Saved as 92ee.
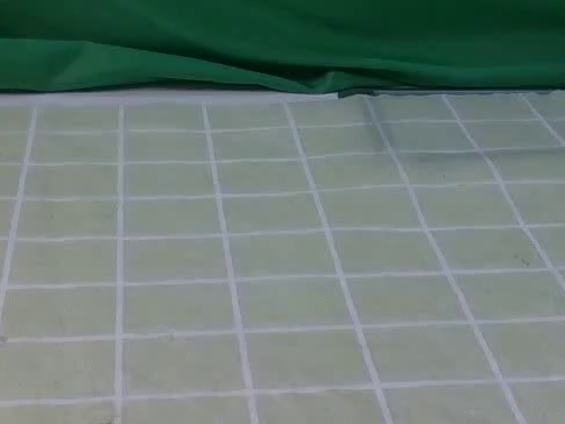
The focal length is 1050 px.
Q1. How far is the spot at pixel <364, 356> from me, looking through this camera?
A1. 0.401 m or so.

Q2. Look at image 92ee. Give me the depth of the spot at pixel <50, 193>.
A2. It's about 0.513 m away.

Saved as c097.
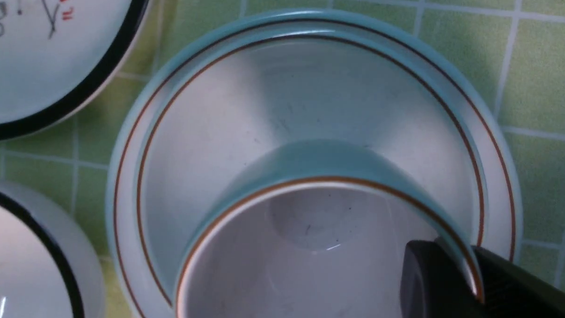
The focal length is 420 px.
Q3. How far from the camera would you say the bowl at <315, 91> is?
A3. Looks like 0.180 m.

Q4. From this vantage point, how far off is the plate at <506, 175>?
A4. I'd estimate 0.166 m.

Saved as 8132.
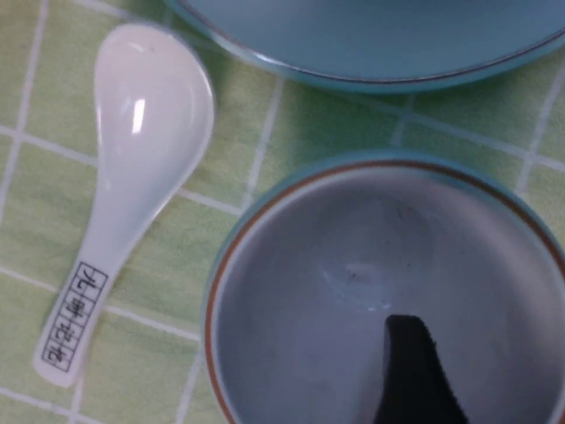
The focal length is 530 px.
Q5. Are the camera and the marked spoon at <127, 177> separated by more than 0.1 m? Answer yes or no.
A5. yes

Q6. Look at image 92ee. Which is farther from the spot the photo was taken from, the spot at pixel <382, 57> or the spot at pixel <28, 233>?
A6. I think the spot at pixel <382, 57>.

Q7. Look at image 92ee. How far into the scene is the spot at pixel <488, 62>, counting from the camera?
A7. It's about 0.649 m away.

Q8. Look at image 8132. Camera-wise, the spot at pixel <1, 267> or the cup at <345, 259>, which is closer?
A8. The cup at <345, 259> sits closer.

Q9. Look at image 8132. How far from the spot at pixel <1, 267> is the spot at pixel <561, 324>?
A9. The distance is about 0.176 m.

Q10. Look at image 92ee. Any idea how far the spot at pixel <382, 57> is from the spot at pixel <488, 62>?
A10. It's about 0.065 m.

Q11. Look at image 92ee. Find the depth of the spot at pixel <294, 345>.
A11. Depth: 0.405 m.

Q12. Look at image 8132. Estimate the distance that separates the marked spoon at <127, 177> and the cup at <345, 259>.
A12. It comes to 0.073 m.

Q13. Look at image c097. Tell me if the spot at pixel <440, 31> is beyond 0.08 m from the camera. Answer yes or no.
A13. yes

